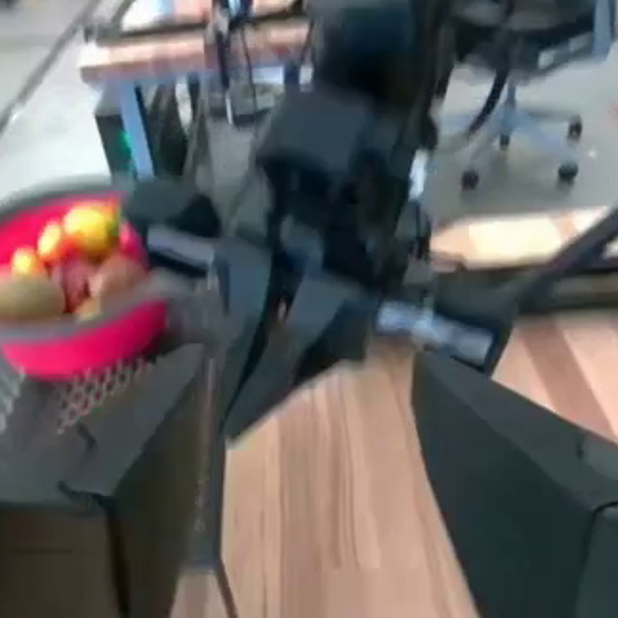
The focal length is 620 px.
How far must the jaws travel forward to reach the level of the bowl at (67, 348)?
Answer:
Something like 297 mm.
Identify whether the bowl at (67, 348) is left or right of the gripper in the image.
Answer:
Pretty sure it's left.
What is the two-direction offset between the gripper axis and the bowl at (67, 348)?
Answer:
The gripper should go 147 mm left and 139 mm down.
